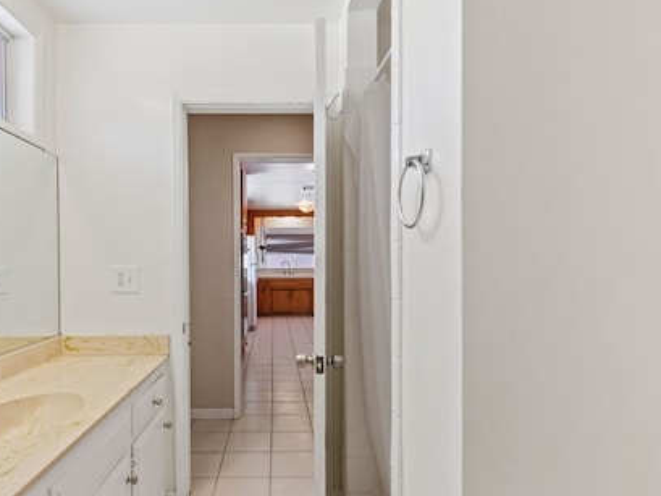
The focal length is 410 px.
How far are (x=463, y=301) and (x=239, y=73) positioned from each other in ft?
6.00

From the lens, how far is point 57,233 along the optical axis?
75.2 inches

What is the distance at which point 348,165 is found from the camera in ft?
6.30

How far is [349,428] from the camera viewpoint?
1860 millimetres

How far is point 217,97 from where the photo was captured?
204 cm

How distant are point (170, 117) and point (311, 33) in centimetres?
84

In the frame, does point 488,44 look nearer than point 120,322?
Yes

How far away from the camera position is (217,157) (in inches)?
126

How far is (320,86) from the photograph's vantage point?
1407mm

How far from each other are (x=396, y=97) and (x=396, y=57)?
10 cm

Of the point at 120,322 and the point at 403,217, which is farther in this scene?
the point at 120,322

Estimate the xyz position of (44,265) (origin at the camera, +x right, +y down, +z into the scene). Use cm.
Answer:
(-140, 9, 181)

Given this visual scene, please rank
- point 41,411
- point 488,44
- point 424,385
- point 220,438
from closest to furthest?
point 488,44
point 424,385
point 41,411
point 220,438

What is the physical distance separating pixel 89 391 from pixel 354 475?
1.21 meters

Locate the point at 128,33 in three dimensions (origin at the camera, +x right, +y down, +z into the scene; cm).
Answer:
(-104, -109, 199)

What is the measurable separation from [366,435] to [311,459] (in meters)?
0.83

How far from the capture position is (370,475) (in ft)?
6.13

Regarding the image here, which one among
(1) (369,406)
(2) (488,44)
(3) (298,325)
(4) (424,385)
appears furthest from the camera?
(3) (298,325)

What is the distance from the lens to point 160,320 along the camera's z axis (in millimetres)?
1984

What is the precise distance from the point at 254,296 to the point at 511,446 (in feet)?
22.6

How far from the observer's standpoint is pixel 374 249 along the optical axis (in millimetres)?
1686

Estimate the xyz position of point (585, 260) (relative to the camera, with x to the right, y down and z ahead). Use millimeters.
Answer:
(399, 23, 724)

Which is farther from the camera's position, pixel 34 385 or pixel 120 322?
pixel 120 322
